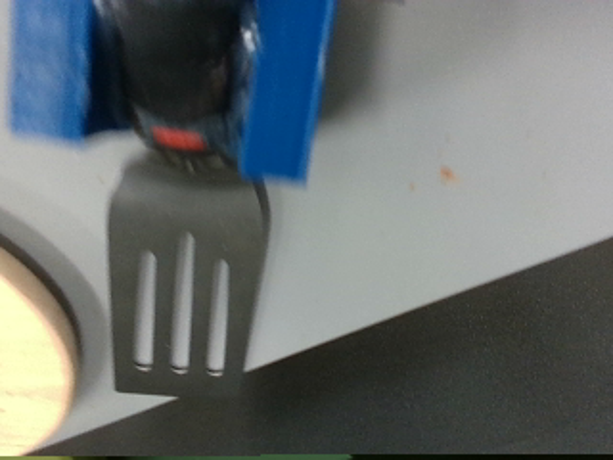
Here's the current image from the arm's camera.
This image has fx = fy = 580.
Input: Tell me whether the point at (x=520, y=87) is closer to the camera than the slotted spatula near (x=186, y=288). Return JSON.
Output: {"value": true}
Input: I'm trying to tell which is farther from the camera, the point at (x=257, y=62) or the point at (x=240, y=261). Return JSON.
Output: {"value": "point at (x=240, y=261)"}
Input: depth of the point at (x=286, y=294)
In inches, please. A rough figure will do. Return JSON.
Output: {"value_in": 7}
